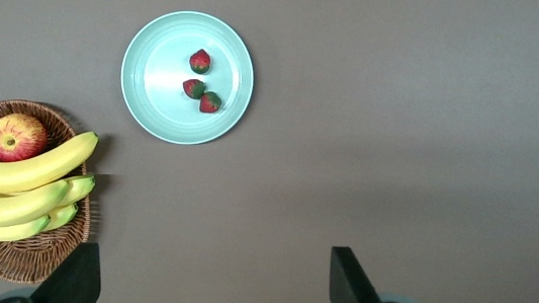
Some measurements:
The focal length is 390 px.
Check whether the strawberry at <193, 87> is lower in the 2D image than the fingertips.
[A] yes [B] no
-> B
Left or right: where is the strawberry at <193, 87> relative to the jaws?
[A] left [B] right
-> A
